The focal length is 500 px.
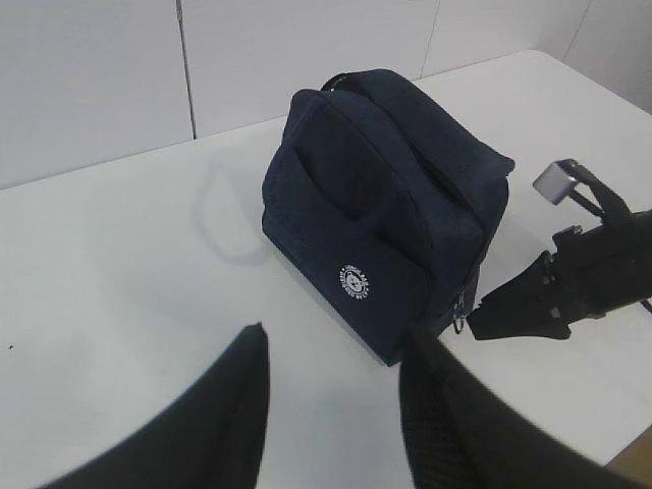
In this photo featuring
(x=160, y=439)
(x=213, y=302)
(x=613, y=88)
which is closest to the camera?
(x=160, y=439)

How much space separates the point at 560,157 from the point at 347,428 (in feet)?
1.648

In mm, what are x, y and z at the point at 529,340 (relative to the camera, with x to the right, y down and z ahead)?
(202, 112, 501)

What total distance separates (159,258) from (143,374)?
126mm

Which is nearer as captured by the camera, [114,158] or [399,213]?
[399,213]

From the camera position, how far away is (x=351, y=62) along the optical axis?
0.697m

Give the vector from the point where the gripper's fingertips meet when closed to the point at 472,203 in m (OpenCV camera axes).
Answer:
(0.102, -0.053, 0.240)

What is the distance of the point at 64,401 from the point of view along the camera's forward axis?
0.410m

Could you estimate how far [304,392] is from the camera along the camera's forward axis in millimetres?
435

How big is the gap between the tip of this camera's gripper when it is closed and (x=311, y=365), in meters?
0.345

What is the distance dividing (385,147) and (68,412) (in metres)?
0.326

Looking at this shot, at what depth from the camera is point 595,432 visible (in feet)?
1.462

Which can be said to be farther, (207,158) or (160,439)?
(207,158)

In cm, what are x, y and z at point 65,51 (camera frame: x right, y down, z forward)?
(-25.0, -16.9, 48.5)

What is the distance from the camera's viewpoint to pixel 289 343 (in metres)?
0.465

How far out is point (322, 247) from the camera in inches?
17.50

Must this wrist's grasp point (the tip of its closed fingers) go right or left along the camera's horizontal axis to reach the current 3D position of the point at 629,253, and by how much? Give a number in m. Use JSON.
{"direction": "right", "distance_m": 0.202}

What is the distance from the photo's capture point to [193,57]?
0.563 m

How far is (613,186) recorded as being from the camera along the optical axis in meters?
0.677

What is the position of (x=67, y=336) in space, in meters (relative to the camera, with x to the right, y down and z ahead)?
(-0.229, 0.097, 0.448)

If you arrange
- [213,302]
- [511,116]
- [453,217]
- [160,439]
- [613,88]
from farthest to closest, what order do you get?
[613,88], [511,116], [213,302], [453,217], [160,439]

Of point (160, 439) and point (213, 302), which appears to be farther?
point (213, 302)

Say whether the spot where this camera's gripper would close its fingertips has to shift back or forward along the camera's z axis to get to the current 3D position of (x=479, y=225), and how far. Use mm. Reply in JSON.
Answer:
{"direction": "forward", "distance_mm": 240}

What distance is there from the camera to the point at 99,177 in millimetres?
583

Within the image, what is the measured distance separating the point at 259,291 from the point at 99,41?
29.1 cm

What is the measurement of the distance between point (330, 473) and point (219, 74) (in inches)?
17.45

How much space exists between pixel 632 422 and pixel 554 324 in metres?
0.164
